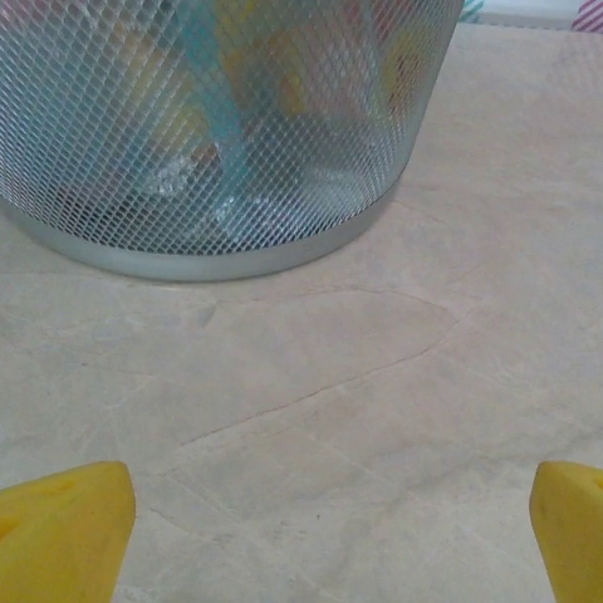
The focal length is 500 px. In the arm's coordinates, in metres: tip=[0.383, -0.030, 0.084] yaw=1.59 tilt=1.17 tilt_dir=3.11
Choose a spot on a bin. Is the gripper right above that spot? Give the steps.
Bin: pixel (185, 126)
Going straight down, the gripper lands at: (304, 570)
Gap right in the picture ≈ -0.046 m
Gap up in the picture ≈ 0.106 m
Picture right, in the arm's axes = (cos(yaw), sin(yaw)) = (cos(1.59), sin(1.59)) = (-0.019, 1.000)
Picture up, in the arm's axes = (-sin(yaw), cos(yaw)) = (-1.000, -0.019)
Move = gap right × picture right + gap up × picture up = -0.046 × (-0.019, 1.000) + 0.106 × (-1.000, -0.019) = (-0.105, -0.048) m
New position = tip + move = (0.383, -0.030) + (-0.105, -0.048) = (0.278, -0.078) m
Length of the move = √((-0.105)² + (-0.048)²) = 0.115 m
Lined up (within 0.02 m)? 0.115 ≥ 0.02, so no
